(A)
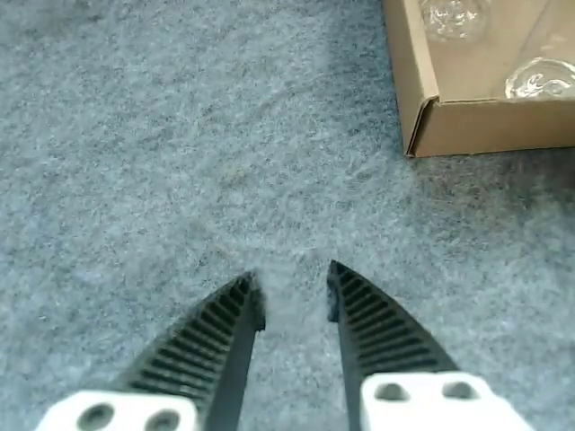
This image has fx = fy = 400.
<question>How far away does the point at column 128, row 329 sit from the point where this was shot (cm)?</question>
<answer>About 16.3 cm</answer>
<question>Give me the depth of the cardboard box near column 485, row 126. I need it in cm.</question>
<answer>About 15.3 cm</answer>
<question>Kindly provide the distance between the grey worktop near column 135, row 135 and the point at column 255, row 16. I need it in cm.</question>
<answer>About 9.1 cm</answer>
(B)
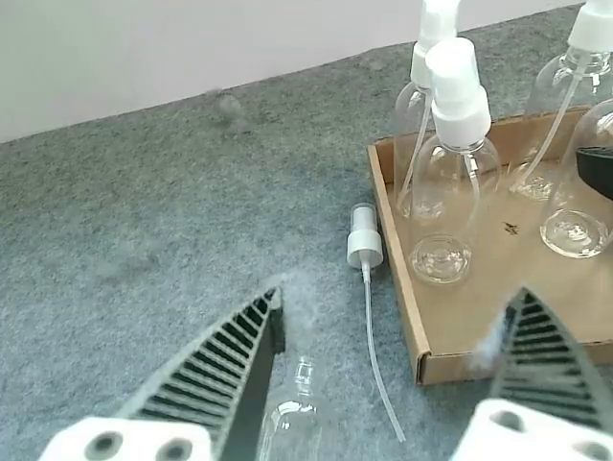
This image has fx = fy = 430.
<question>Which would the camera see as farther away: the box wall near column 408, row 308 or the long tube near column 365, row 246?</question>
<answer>The long tube</answer>
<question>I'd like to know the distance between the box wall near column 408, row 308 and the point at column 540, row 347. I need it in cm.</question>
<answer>About 11.9 cm</answer>
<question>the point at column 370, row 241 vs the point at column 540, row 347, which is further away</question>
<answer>The point at column 370, row 241</answer>
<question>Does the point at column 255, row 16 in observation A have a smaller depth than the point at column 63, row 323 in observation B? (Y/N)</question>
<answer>Y</answer>
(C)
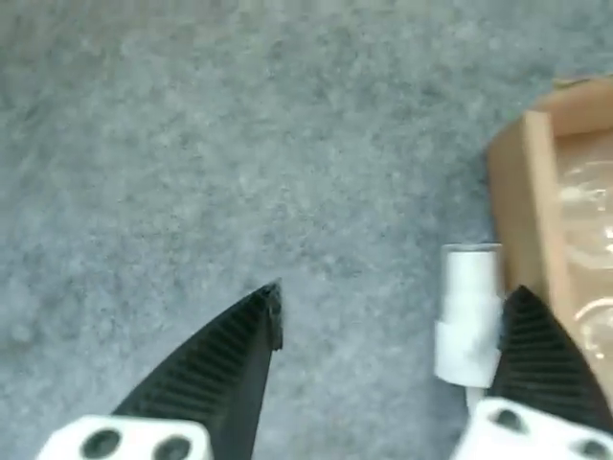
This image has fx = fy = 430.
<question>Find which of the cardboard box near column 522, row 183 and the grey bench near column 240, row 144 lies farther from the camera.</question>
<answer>The grey bench</answer>
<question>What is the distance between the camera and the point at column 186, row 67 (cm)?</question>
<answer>About 15.0 cm</answer>
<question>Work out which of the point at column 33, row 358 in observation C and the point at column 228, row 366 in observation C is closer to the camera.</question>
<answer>The point at column 228, row 366 in observation C</answer>
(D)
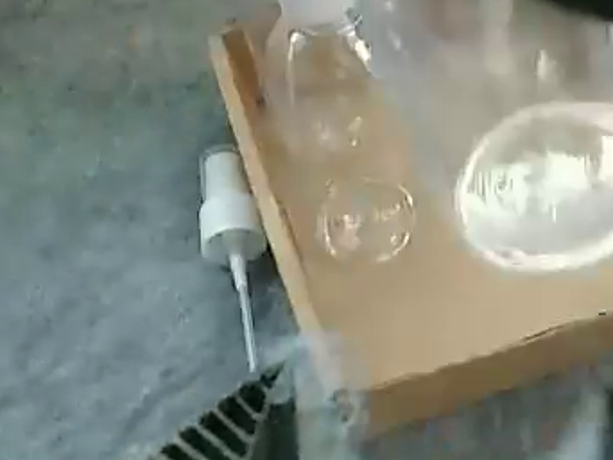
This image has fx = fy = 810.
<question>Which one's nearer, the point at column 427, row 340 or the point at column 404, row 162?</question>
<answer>The point at column 427, row 340</answer>
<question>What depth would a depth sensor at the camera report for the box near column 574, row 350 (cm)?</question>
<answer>About 23.2 cm</answer>
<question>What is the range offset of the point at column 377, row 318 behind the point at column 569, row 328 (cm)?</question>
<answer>About 5.0 cm</answer>
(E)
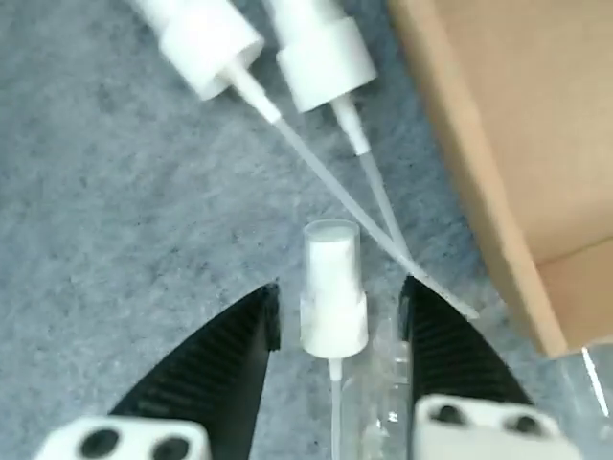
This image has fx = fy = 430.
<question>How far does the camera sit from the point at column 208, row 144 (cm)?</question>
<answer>About 13.3 cm</answer>
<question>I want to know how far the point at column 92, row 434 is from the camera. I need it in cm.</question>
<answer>About 7.3 cm</answer>
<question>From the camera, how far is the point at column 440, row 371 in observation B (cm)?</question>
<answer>About 21.3 cm</answer>
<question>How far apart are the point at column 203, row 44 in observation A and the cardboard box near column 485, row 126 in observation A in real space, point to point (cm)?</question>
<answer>About 14.5 cm</answer>
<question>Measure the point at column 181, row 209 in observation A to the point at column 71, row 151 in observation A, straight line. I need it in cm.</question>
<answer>About 6.7 cm</answer>
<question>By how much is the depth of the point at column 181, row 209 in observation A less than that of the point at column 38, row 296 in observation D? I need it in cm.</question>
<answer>11.6 cm</answer>
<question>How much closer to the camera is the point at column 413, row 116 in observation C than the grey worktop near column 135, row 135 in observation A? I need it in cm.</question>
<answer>5.6 cm</answer>
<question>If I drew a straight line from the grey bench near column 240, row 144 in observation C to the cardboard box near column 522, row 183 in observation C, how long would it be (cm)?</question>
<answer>About 8.8 cm</answer>
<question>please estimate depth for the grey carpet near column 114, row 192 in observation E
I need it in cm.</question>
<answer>About 14.0 cm</answer>
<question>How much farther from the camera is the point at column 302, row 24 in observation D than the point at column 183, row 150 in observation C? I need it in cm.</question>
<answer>5.0 cm</answer>
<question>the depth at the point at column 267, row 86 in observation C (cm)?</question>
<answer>About 14.7 cm</answer>
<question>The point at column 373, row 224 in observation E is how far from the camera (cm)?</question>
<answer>About 14.1 cm</answer>
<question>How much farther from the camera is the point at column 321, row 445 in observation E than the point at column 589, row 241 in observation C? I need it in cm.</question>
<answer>4.6 cm</answer>
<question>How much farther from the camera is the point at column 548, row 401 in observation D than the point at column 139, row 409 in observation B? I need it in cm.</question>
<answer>16.0 cm</answer>
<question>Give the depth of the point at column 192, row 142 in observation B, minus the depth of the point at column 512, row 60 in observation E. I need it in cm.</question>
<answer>26.7 cm</answer>
